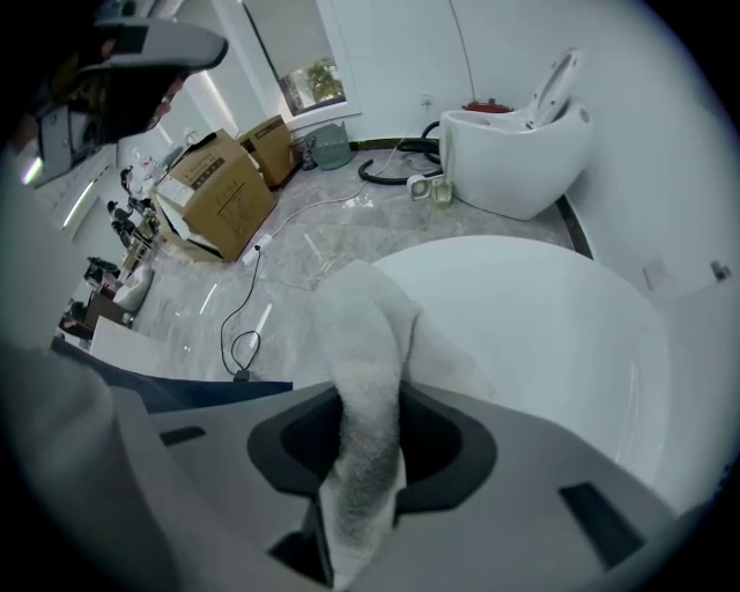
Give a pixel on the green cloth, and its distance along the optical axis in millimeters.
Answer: green cloth not found
Say the depth of the surface at (232, 207). Use millimeters. Roughly is fine.
Answer: 814 millimetres
What's the depth of the cloth in this frame, in millimeters? Roughly is fine.
Answer: 99 millimetres
From the camera, how far is the surface at (427, 171), in millimeters? Roughly is fine.
Answer: 979 millimetres
